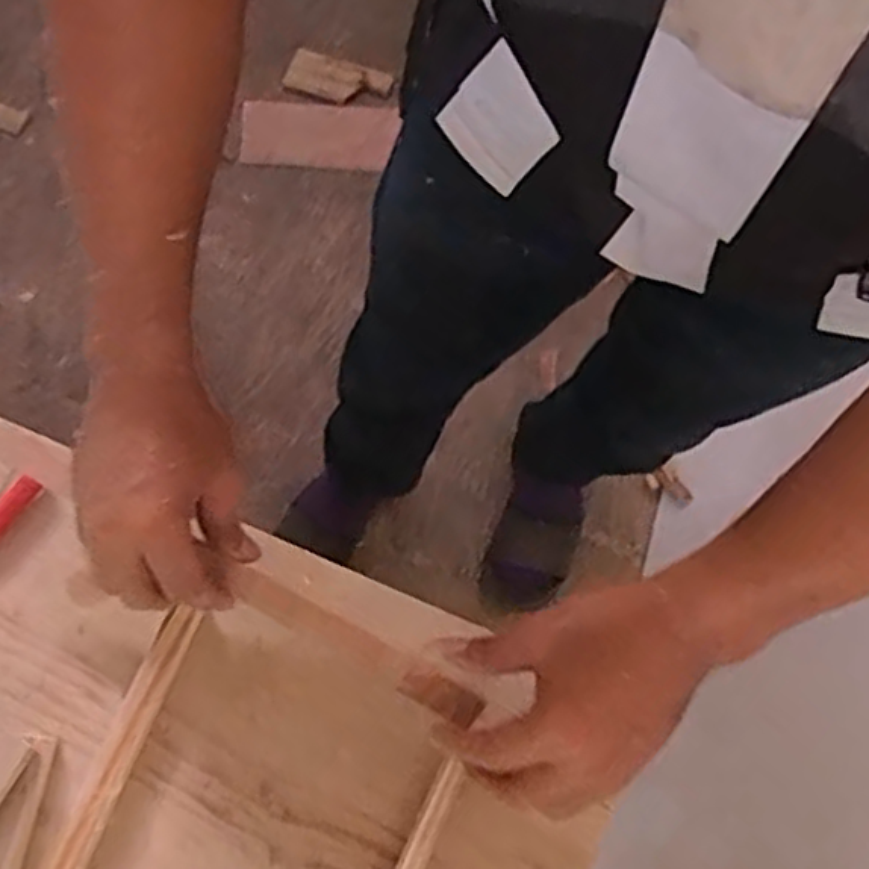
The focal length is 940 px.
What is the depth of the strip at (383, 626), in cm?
53.3
